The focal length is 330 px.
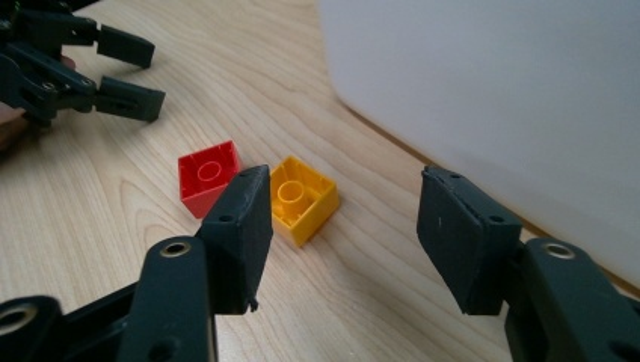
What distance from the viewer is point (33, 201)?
0.210m

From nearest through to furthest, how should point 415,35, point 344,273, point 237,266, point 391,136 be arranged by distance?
point 237,266
point 415,35
point 344,273
point 391,136

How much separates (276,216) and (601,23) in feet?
0.426

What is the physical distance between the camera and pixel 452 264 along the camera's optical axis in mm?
84

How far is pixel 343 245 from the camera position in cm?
16.0

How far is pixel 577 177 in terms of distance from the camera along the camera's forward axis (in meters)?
0.110

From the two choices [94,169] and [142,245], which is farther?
[94,169]

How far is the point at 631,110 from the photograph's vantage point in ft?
0.281

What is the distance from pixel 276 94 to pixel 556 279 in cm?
21.1

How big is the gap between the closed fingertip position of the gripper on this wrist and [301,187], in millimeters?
51

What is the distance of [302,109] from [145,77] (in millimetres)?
155

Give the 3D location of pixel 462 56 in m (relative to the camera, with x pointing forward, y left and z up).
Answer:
(0.116, -0.051, 0.044)

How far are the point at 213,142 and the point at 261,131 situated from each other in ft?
0.109

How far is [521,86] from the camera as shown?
0.105 metres

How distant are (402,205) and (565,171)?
0.237 feet

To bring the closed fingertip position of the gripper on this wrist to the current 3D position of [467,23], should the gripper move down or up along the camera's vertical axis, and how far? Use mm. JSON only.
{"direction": "up", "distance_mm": 58}

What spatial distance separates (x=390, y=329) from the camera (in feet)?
0.440

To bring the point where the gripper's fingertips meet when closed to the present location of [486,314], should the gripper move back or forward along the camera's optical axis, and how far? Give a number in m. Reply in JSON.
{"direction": "back", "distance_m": 0.034}

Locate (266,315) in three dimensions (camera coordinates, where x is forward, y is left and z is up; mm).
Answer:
(144, 23, -60)

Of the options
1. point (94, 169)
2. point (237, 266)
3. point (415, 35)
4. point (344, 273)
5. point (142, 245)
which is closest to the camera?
point (237, 266)

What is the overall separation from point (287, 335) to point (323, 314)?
0.017 metres

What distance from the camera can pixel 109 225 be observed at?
188 millimetres

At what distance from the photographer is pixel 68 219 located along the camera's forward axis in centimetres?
19.6

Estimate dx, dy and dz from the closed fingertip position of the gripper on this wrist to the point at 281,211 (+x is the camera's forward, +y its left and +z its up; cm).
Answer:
(4.7, 2.7, -0.8)

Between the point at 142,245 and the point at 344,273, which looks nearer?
the point at 344,273

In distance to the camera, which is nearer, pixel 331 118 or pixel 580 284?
pixel 580 284

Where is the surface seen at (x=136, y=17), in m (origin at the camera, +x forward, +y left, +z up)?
(0.361, 0.202, 0.182)
